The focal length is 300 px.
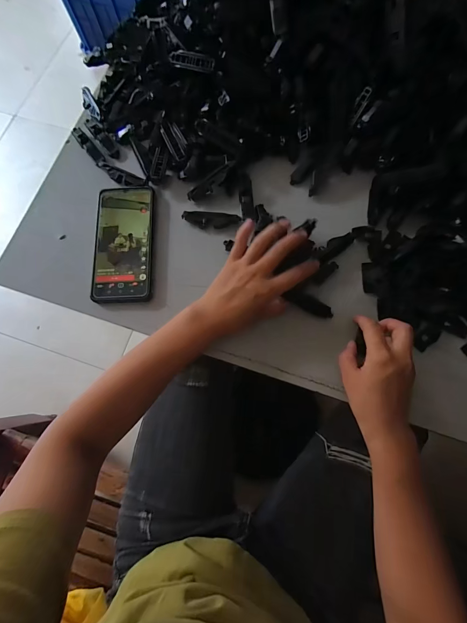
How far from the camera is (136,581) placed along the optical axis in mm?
372

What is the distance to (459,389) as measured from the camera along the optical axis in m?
0.370

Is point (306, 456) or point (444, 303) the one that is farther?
point (306, 456)

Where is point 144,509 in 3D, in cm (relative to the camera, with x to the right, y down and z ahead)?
(-12.8, 28.5, 43.6)

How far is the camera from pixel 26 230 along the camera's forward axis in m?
0.435

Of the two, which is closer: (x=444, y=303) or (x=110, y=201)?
(x=444, y=303)

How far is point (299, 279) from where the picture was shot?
0.353 meters

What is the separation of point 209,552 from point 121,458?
31.0cm

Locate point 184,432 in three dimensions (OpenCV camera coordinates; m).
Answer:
(-0.075, 0.186, 0.465)

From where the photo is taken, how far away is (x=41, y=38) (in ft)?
4.870

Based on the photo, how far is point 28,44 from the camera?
1.455 meters

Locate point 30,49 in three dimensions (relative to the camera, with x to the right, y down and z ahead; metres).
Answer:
(-0.975, -1.259, 1.460)

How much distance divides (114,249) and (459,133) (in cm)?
47.0

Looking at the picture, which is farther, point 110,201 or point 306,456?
point 306,456

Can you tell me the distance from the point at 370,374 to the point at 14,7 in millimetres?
2189

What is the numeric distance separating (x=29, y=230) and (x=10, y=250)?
3.8cm

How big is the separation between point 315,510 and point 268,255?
401mm

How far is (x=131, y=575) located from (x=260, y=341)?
0.342 meters

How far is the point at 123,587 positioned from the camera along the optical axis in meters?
0.386

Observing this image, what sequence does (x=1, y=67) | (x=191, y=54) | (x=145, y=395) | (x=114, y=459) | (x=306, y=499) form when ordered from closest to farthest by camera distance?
(x=145, y=395)
(x=191, y=54)
(x=306, y=499)
(x=114, y=459)
(x=1, y=67)

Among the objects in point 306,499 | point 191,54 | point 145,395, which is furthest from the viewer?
point 306,499

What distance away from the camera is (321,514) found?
0.465 meters

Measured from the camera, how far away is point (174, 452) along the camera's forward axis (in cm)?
45.7
